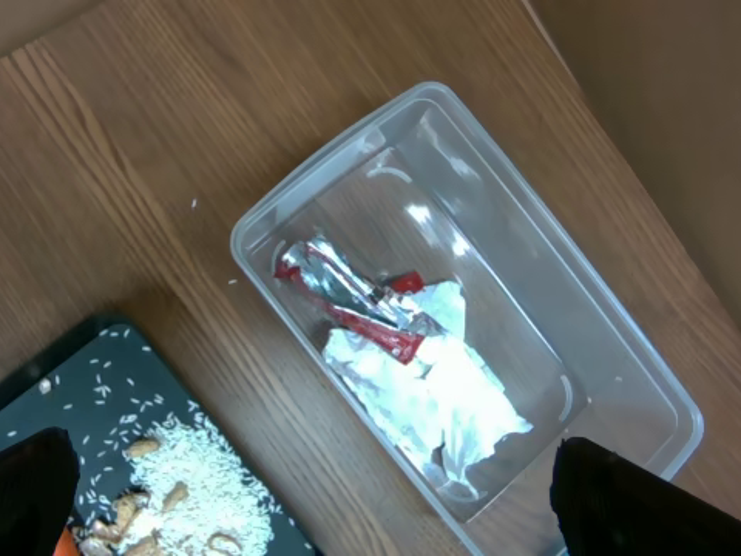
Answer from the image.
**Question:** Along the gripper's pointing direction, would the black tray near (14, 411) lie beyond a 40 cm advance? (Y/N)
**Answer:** N

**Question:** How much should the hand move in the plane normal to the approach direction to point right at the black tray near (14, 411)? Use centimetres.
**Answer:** 22.7 cm to the left / 18.2 cm down

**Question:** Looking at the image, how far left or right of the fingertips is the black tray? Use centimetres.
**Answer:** 22.7 cm to the left

